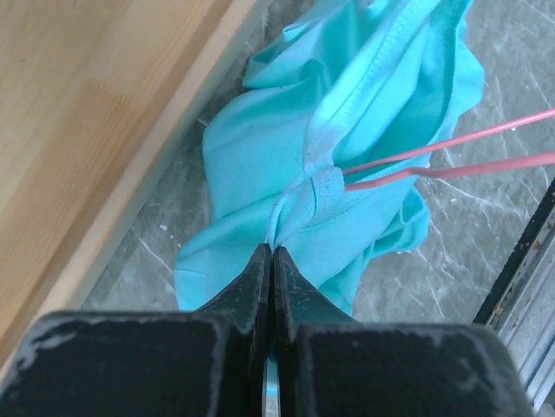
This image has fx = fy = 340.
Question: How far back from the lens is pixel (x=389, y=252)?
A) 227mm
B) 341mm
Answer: B

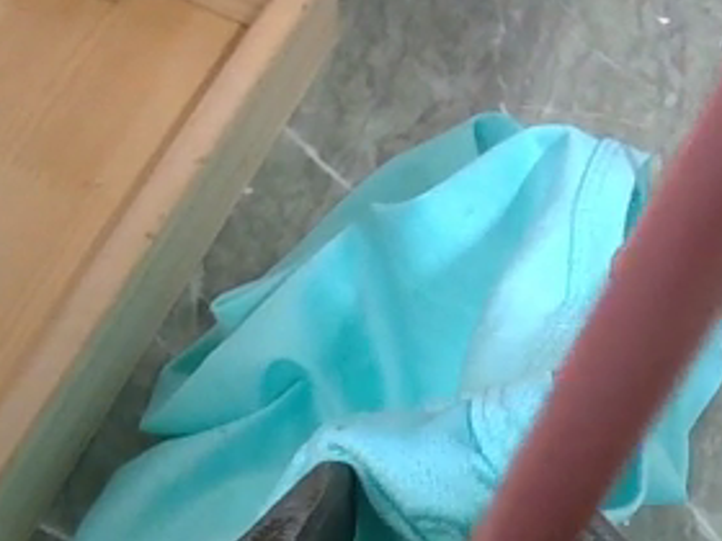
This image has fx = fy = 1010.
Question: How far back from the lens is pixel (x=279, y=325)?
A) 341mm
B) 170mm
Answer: A

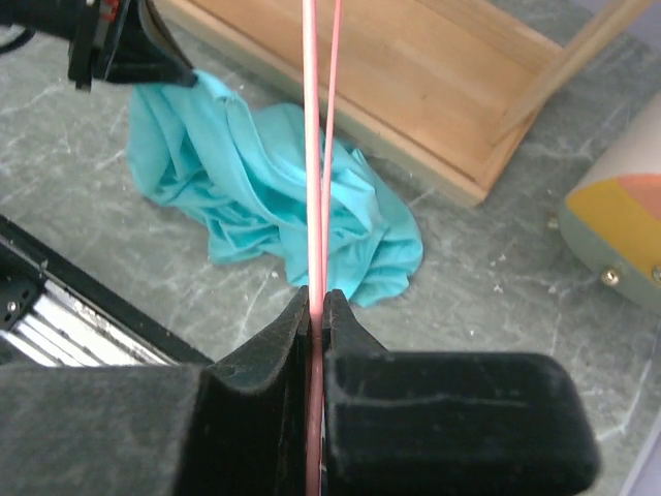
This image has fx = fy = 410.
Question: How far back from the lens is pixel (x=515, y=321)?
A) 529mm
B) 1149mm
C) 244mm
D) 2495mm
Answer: A

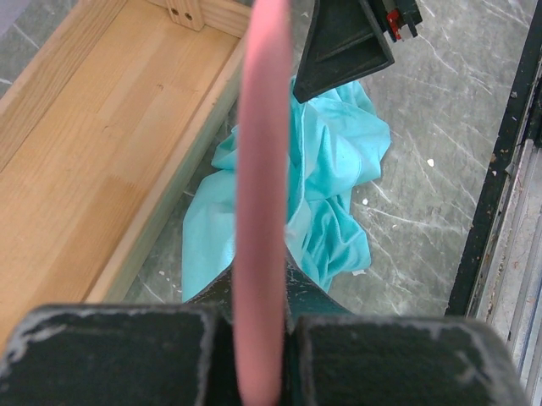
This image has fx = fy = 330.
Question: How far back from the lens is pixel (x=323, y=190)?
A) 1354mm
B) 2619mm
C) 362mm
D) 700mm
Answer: C

